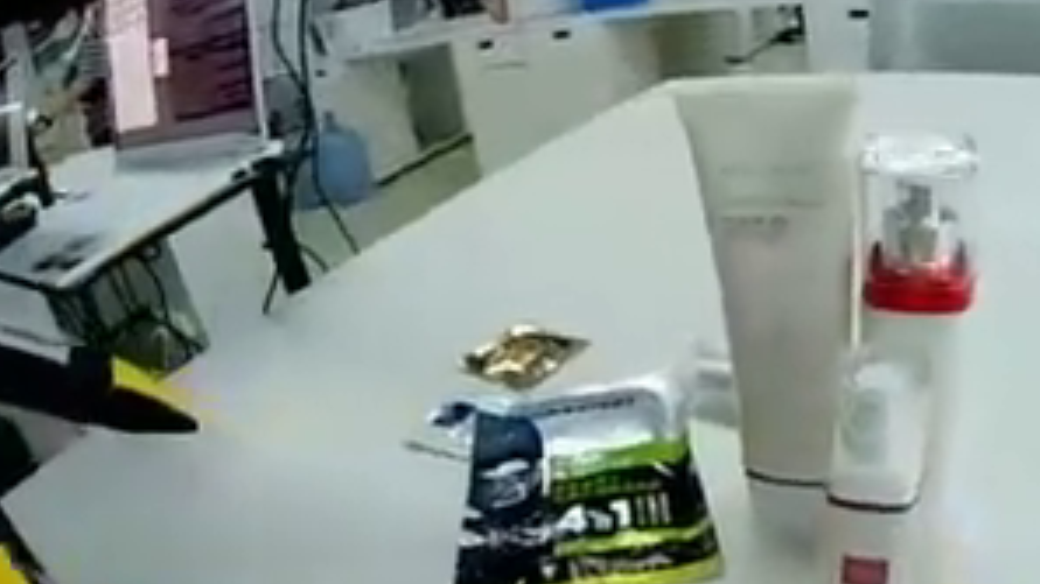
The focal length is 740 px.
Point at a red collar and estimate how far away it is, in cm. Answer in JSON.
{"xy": [915, 292], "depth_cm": 21.4}
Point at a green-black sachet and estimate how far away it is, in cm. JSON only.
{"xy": [583, 494], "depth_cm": 34.3}
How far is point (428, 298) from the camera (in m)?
0.595
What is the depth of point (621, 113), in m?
1.069
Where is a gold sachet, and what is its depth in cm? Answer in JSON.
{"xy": [520, 358], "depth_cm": 47.9}
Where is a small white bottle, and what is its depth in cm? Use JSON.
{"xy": [873, 466], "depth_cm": 19.2}
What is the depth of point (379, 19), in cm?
365.4
